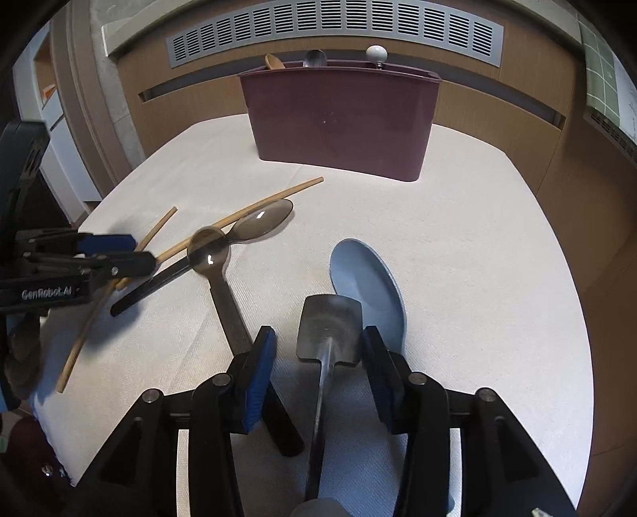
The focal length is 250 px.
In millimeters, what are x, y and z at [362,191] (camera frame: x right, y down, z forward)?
(39, -69, 205)

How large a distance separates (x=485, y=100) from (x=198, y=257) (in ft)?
1.44

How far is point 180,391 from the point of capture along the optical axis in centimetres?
11.0

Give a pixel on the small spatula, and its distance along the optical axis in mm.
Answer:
(329, 330), 118 mm

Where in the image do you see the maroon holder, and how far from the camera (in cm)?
(342,119), 18.6 cm

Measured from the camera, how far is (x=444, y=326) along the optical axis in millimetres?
126

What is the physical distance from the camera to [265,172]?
23.6cm

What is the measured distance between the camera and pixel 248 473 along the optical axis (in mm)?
85

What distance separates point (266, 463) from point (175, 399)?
5.8 cm

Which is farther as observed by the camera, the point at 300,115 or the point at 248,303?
the point at 300,115

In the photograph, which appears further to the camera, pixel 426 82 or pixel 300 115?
pixel 300 115

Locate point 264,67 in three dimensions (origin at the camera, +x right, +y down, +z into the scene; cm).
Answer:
(-5.9, -22.4, 19.8)

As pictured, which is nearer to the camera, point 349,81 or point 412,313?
point 412,313

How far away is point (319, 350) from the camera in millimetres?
114

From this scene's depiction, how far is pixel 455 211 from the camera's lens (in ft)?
0.61

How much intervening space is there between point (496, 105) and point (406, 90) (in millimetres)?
262

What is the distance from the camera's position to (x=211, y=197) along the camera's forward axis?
0.22 m

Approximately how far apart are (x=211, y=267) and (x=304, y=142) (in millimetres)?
152

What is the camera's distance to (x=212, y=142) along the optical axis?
0.31 m
